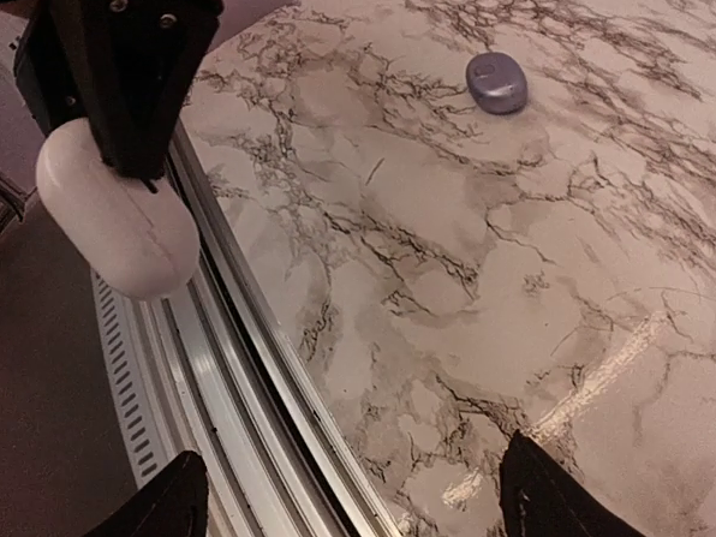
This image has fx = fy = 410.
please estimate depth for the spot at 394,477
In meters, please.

0.21 m.

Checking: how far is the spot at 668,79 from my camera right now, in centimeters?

27 cm.

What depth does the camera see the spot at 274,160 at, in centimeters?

36 cm.

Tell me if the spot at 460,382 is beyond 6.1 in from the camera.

Yes.

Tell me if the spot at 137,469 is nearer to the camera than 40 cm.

Yes.

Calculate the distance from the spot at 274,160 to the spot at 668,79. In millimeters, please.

367 mm.

